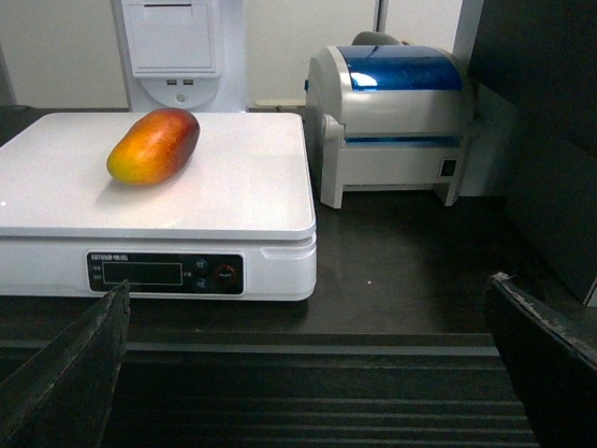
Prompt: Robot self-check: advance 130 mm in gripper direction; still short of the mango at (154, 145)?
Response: yep

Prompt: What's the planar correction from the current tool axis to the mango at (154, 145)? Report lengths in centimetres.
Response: left by 11, down by 8

